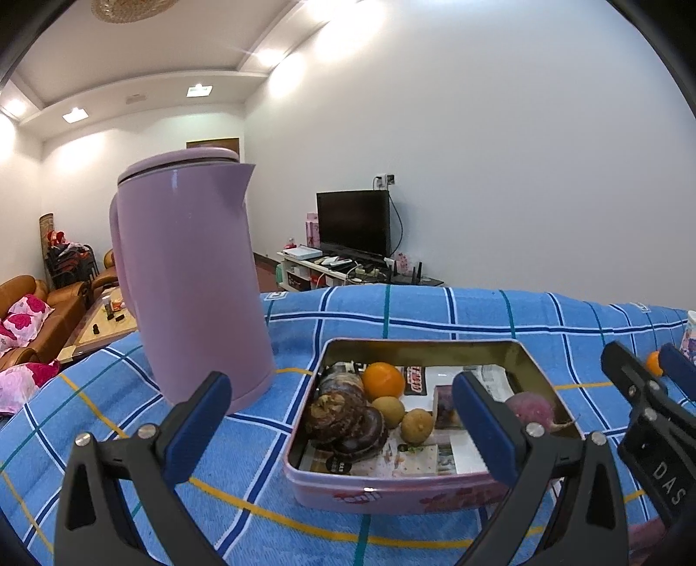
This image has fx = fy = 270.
Operator: i need the depth for pixel x=279, y=219
Answer in centimeters.
Robot: 315.9 cm
Operator: 20 cm: is the pink metal tin at x=392, y=496 farther than that from the camera?
Robot: no
Operator: Figure out whether pixel x=399, y=143 or the tall lilac kettle at x=192, y=278 is nearer the camera.
Robot: the tall lilac kettle at x=192, y=278
Operator: Where along the depth axis is pixel x=493, y=369, counting from the camera, in centimeters?
Robot: 24.8 cm
Operator: What distance is there between pixel x=493, y=369 and the pink metal tin at x=392, y=496, in centimeters?
Robot: 19.3 cm
Operator: Camera distance of pixel x=210, y=483, in centimeters?
Robot: 14.3 cm
Operator: Say which is more distant from the camera: pixel x=173, y=153 or pixel x=231, y=337.
Robot: pixel x=231, y=337
Operator: For this image, determine the depth of pixel x=329, y=244. Answer in centimeters.
Robot: 219.7 cm
